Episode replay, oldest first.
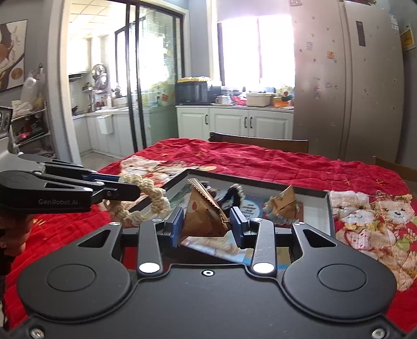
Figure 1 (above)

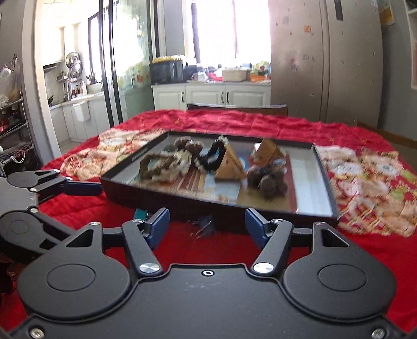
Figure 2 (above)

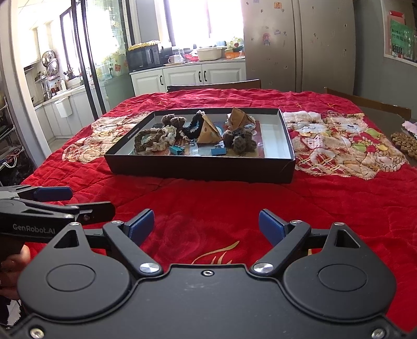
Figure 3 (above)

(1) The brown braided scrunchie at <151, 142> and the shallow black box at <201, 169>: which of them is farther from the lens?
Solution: brown braided scrunchie
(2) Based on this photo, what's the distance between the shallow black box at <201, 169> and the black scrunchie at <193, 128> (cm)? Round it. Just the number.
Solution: 17
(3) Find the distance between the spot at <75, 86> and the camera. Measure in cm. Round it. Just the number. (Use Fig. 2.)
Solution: 299
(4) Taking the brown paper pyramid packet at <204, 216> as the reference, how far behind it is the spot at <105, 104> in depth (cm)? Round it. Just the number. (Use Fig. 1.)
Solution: 324
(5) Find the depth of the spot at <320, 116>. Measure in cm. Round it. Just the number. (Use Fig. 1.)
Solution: 120
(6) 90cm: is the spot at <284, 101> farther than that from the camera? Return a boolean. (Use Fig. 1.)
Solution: True
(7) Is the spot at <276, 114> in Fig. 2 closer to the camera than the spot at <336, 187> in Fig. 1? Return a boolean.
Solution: False
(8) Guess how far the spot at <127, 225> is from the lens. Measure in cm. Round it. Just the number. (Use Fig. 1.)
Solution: 19
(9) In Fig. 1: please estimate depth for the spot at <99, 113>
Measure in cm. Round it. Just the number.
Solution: 290
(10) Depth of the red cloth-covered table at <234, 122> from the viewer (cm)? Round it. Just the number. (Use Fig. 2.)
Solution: 57
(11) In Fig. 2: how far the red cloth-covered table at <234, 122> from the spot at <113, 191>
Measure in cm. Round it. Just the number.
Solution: 41
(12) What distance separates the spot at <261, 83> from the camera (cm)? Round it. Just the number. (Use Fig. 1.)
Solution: 210
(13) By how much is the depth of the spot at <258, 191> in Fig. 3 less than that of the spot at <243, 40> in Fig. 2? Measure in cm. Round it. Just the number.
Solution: 165
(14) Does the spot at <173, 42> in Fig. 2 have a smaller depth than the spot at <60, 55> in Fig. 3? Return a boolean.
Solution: True
